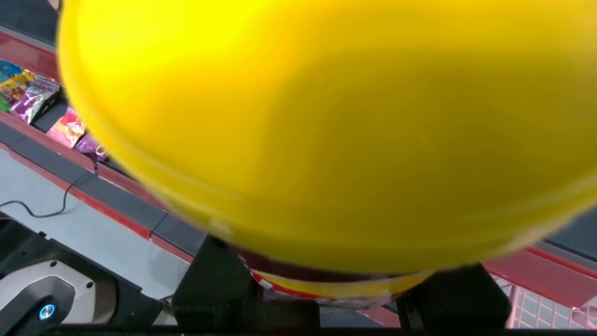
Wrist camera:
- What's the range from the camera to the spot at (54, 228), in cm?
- Approximately 127.3 cm.
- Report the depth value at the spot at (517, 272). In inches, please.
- Roughly 9.4 in from the viewpoint.
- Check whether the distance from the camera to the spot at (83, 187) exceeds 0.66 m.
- Yes
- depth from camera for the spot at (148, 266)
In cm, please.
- It's about 115.1 cm away.
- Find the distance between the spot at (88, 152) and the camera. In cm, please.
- About 81.0 cm from the camera.
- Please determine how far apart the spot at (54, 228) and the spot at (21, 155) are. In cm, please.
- The distance is about 35.8 cm.
